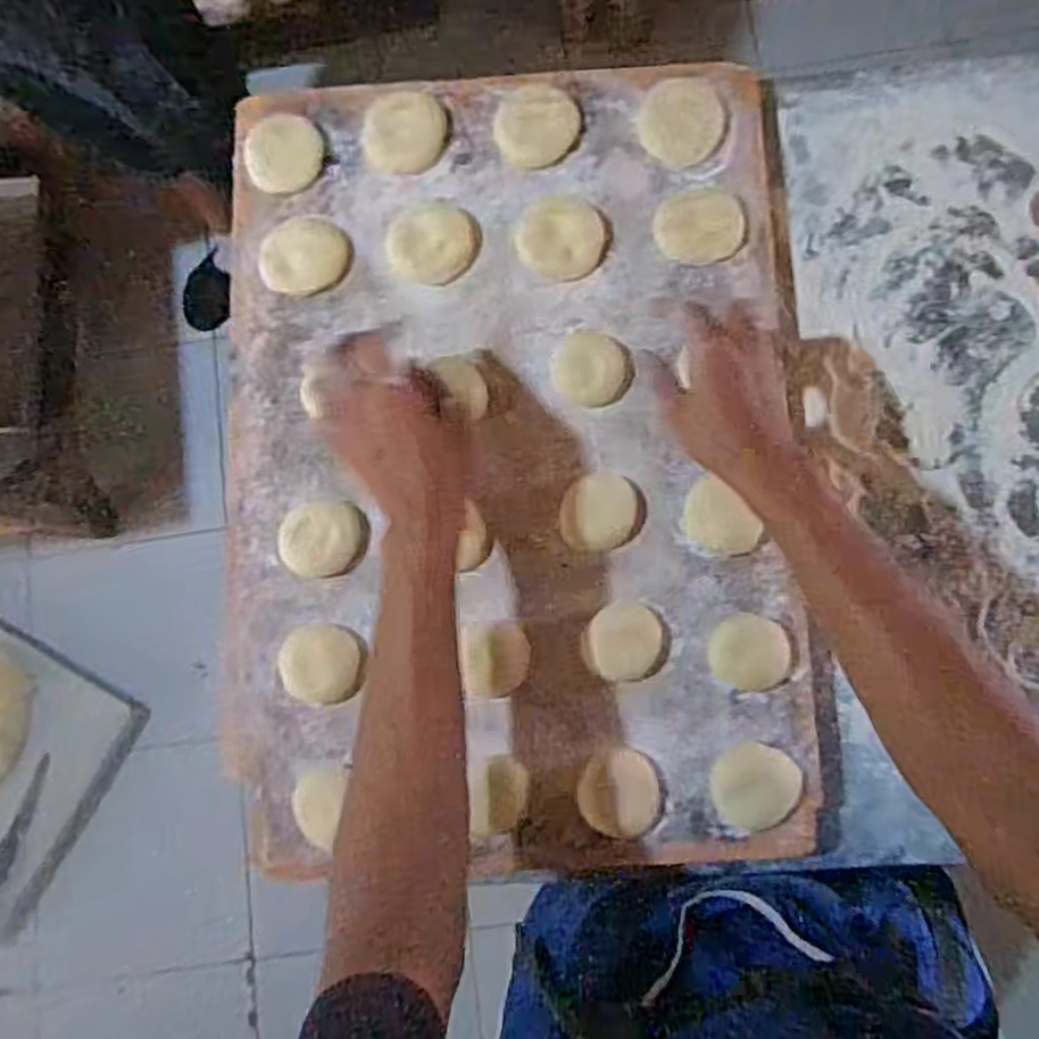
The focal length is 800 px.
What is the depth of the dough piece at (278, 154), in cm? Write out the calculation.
Endpoints: (240, 153), (326, 153)
Real size ≈ 6.8 cm
Size in the image = 326 - 240 = 86 px
Depth = focal length * real size / size in the image = 800 * 6.8 / 86 = 63.3 cm
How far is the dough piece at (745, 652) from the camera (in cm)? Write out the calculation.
Endpoints: (707, 652), (793, 652)
Real size ≈ 6.2 cm
Size in the image = 793 - 707 = 86 px
Depth = focal length * real size / size in the image = 800 * 6.2 / 86 = 57.7 cm
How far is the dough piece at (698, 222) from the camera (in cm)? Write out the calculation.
Endpoints: (651, 225), (746, 225)
Real size ≈ 7.4 cm
Size in the image = 746 - 651 = 95 px
Depth = focal length * real size / size in the image = 800 * 7.4 / 95 = 62.3 cm
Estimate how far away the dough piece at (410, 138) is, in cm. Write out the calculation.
Endpoints: (361, 131), (449, 131)
Real size ≈ 7.0 cm
Size in the image = 449 - 361 = 88 px
Depth = focal length * real size / size in the image = 800 * 7.0 / 88 = 63.6 cm
